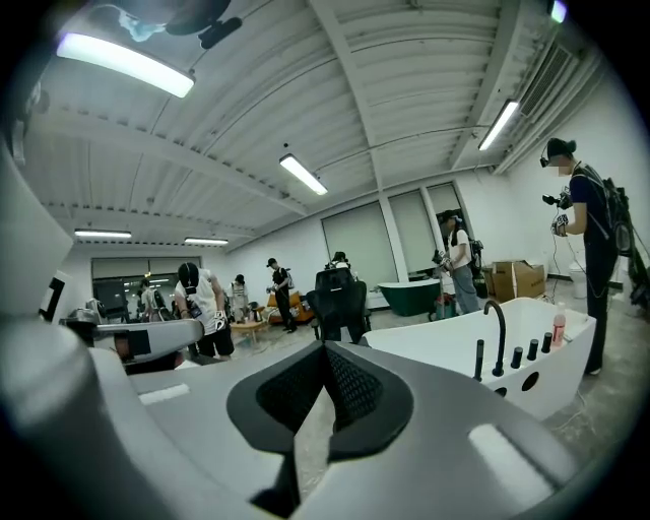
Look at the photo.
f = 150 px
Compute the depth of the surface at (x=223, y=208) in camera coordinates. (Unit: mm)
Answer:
2703 mm
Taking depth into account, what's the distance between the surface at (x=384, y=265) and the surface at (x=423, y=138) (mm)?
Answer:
2578 mm
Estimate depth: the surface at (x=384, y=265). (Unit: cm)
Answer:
334.5 cm
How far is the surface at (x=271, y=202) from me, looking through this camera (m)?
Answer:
3.070 m
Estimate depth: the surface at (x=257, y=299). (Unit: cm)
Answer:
465.5 cm
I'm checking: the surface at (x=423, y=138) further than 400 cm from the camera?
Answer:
no
